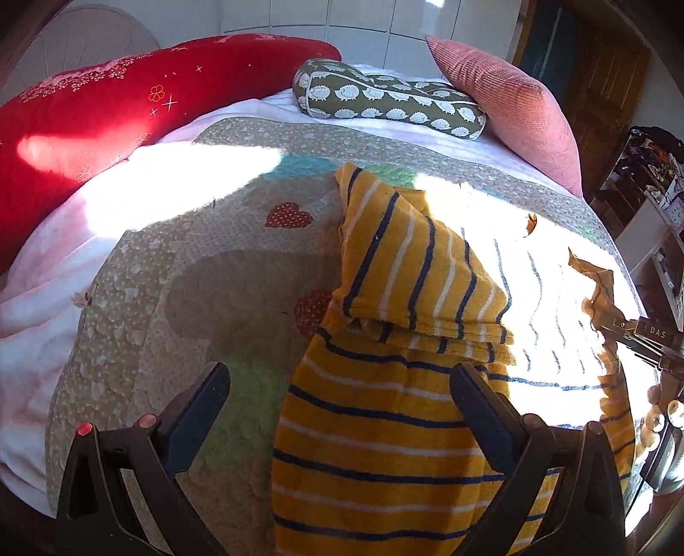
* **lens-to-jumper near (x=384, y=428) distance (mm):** 147
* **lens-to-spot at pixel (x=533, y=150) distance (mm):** 392
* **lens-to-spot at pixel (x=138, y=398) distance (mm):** 141
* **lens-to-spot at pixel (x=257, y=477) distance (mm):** 130
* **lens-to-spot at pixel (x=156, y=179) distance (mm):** 280
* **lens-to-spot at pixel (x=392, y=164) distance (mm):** 332
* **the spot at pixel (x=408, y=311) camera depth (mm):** 173
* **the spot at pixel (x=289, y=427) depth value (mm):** 143
